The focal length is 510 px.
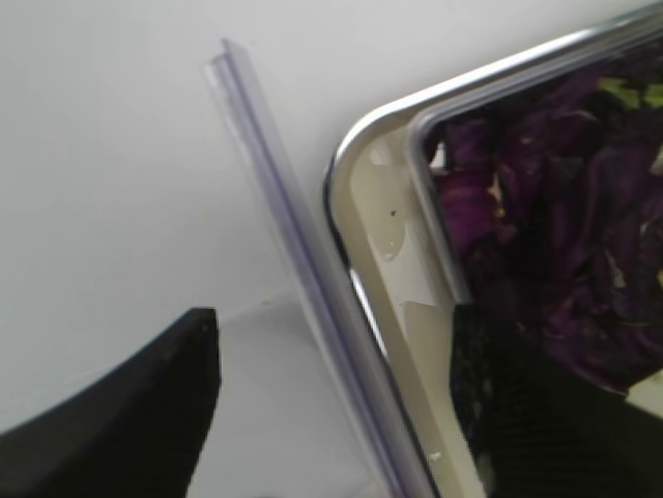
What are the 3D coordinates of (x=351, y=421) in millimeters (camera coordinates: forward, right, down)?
(215, 8, 83)

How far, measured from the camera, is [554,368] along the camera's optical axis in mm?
87

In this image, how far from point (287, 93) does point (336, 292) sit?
78 mm

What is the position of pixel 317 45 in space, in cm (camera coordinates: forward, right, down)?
(18.0, -0.5, -6.4)

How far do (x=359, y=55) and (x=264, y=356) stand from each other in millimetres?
122

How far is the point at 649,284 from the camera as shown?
0.184 meters

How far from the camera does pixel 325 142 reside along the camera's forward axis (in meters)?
0.188

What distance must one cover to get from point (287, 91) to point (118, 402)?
0.131 metres

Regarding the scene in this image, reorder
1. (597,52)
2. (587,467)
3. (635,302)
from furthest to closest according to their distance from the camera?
(635,302) → (597,52) → (587,467)

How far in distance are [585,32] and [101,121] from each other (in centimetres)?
16.9

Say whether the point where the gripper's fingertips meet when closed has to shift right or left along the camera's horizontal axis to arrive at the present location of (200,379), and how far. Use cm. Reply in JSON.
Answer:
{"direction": "left", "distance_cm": 2.8}

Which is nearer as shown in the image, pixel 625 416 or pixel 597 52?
pixel 625 416

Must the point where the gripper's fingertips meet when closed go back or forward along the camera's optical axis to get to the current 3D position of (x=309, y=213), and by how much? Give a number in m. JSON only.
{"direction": "forward", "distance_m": 0.073}

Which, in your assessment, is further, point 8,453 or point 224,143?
point 224,143

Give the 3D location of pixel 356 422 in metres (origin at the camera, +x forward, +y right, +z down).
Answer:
(0.215, 0.010, 0.083)

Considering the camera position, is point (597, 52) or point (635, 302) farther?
point (635, 302)

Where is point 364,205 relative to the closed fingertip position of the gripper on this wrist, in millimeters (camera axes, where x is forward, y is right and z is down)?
(71, 11, -35)

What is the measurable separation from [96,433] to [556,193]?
153mm

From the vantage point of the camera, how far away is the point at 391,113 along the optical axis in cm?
16.0

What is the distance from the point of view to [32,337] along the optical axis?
201mm

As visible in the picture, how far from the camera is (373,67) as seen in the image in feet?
0.600

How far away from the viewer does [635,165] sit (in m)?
0.163

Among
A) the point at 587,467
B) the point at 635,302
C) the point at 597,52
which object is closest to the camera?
the point at 587,467

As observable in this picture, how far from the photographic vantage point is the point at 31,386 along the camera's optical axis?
0.675ft

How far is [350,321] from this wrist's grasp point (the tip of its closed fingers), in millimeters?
84

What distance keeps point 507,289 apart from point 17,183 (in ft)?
0.589

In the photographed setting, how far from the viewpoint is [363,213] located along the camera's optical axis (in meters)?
0.193
